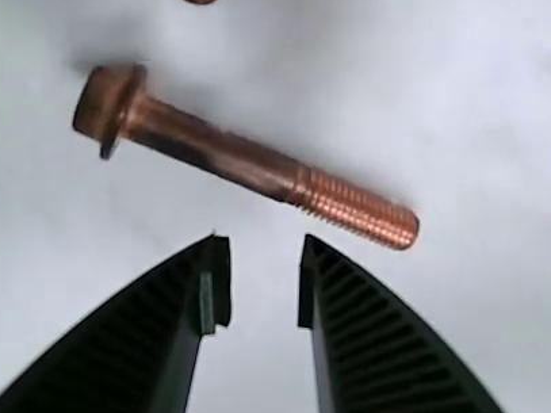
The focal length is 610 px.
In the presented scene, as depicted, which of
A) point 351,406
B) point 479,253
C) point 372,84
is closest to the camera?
point 351,406

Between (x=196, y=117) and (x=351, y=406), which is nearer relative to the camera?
(x=351, y=406)

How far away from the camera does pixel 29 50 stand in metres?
0.132

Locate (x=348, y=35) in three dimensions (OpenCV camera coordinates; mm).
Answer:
(14, -33, 115)

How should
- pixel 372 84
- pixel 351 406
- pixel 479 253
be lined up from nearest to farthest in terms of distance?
1. pixel 351 406
2. pixel 372 84
3. pixel 479 253

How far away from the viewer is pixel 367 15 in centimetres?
11.2

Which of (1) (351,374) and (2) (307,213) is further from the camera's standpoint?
(2) (307,213)

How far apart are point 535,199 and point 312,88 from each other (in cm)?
5.3

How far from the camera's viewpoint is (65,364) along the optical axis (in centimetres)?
9.5

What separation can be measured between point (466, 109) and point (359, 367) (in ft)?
0.183

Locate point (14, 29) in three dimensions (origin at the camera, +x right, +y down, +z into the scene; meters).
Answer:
(-0.056, -0.038, 0.129)

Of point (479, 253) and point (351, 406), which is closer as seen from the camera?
point (351, 406)

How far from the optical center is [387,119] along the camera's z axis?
0.410ft

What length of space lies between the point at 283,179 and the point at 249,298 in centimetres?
5.2

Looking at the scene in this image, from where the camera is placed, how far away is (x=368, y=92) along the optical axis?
122 mm

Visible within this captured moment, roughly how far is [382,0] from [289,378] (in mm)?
120

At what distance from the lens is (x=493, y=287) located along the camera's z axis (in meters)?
0.148

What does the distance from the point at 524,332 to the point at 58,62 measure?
0.128m

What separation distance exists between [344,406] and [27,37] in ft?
0.326

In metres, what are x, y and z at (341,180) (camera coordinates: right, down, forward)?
(0.014, -0.006, 0.133)

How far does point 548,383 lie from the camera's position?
6.49 inches

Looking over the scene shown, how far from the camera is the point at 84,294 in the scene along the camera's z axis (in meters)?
0.184

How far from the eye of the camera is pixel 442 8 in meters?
0.108
